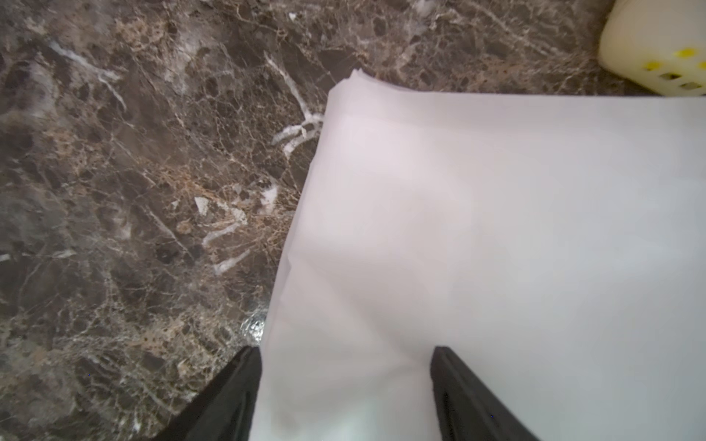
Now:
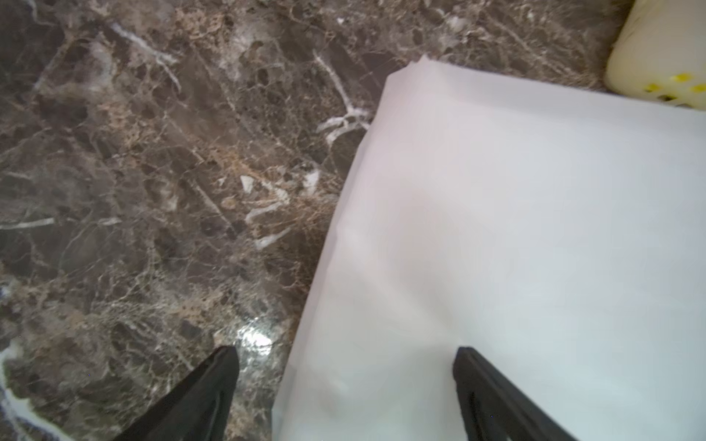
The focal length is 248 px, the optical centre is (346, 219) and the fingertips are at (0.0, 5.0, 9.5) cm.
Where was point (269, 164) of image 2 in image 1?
[224, 182]
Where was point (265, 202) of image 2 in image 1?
[222, 224]
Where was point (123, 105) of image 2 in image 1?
[68, 130]
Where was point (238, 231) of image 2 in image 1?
[195, 256]
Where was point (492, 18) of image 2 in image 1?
out of view
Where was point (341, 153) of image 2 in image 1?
[300, 165]
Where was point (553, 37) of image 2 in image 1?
[536, 13]
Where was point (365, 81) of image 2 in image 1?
[323, 82]
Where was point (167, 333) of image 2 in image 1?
[130, 366]
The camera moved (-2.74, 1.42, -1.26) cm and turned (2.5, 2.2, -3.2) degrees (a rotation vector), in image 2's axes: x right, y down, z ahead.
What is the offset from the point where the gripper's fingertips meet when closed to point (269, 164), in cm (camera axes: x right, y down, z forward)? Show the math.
Same point in image 1: (224, 182)
Lens distortion: small
Without the rotation = (224, 182) rotated by (-2.5, -2.2, 3.2) degrees = (215, 185)
Parallax in x = 215 − 269 = -54 px
Pixels from centre = 215 − 346 = -131 px
Depth = (focal length × move right − pixels from centre × move ahead) ÷ parallax = (248 × (-2.74) − (-131) × (-1.26)) ÷ (-54) = (-679.52 − 165.06) ÷ (-54) = -844.58 ÷ (-54) = 15.6 cm
Right of the camera ≈ -4.8 cm
Down from the camera ≈ -3.2 cm
From the fingertips = (right, down, depth) − fingertips = (-4.8, -3.2, 15.6) − (0.0, 5.0, 9.5) = (-4.8, -8.2, 6.1) cm
Would the fingertips close on that exact spot? no
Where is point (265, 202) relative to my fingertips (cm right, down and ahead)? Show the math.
Same point in image 1: (222, 224)
Lens distortion: small
Without the rotation = (222, 224) rotated by (-2.5, -2.2, 3.2) degrees = (209, 228)
Parallax in x = 209 − 265 = -56 px
Pixels from centre = 209 − 346 = -137 px
Depth = (focal length × move right − pixels from centre × move ahead) ÷ parallax = (248 × (-2.74) − (-137) × (-1.26)) ÷ (-56) = (-679.52 − 172.62) ÷ (-56) = -852.14 ÷ (-56) = 15.2 cm
Right of the camera = (x − centre x) × depth ÷ focal length = (265 − 346) × 15.2 ÷ 248 = -5.0 cm
Down from the camera = (y − centre y) × depth ÷ focal length = (202 − 219) × 15.2 ÷ 248 = -1.0 cm
From the fingertips = (right, down, depth) − fingertips = (-5.0, -1.0, 15.2) − (0.0, 5.0, 9.5) = (-5.0, -6.0, 5.7) cm
Would the fingertips close on that exact spot? no
